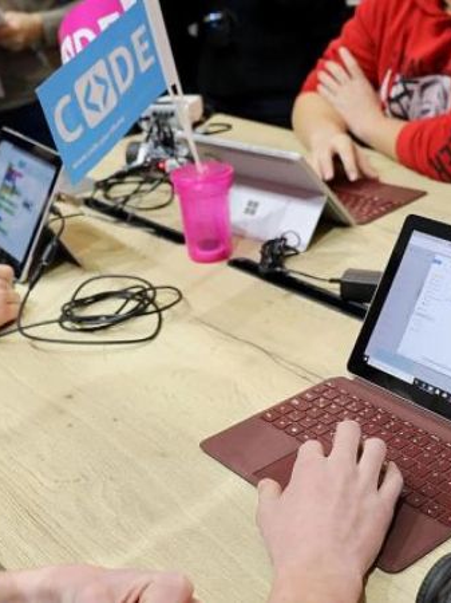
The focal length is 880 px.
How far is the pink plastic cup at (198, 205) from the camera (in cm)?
150.9
